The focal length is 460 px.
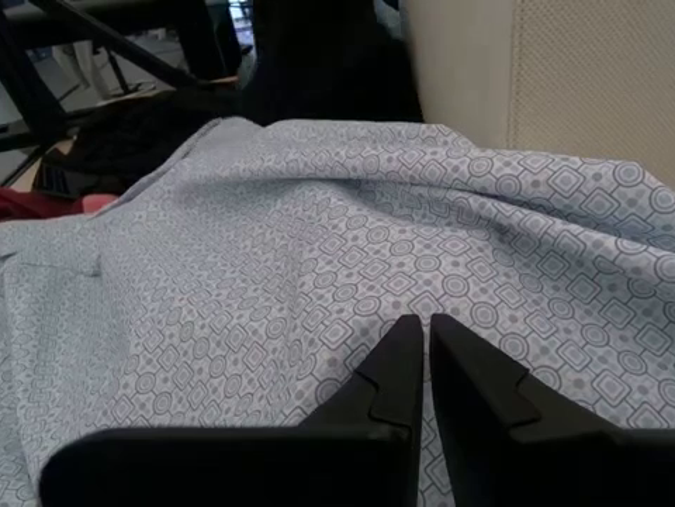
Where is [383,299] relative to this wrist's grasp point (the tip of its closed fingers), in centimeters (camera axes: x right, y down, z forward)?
(-0.7, -0.6, 2.5)

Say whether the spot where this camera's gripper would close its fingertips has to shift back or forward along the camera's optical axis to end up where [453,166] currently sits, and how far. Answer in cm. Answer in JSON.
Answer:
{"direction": "forward", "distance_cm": 3.6}

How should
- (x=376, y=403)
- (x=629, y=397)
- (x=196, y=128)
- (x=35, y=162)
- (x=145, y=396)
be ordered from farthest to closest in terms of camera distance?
(x=35, y=162)
(x=196, y=128)
(x=145, y=396)
(x=629, y=397)
(x=376, y=403)

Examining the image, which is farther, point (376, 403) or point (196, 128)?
point (196, 128)

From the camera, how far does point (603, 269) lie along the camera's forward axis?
0.12m

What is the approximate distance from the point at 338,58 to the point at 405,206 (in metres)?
0.25

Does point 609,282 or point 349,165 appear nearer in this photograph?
point 609,282

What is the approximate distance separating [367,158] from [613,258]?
88 millimetres

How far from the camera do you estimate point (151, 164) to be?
0.46 meters

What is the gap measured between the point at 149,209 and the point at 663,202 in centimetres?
24.3

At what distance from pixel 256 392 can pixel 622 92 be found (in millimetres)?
196

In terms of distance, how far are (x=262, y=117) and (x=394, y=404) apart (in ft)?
1.19

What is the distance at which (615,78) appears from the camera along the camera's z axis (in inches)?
7.35

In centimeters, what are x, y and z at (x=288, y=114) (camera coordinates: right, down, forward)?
(-3.9, -11.4, 38.0)

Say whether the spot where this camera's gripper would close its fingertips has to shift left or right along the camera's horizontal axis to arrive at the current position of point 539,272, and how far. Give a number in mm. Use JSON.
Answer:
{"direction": "right", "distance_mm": 38}

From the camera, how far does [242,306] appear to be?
0.17 m

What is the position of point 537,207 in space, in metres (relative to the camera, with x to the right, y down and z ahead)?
(0.060, -0.014, 0.132)

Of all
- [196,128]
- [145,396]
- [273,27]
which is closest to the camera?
[145,396]

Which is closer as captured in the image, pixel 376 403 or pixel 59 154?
pixel 376 403

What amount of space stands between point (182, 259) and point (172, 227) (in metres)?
0.03

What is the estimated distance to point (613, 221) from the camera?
0.12 meters

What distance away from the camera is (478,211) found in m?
0.14

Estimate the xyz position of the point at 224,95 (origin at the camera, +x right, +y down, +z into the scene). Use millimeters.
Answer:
(-124, -175, 517)

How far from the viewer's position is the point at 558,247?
0.12 m

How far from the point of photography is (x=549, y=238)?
0.403 feet

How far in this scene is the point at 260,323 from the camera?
0.16 m

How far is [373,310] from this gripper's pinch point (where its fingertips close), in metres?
0.03
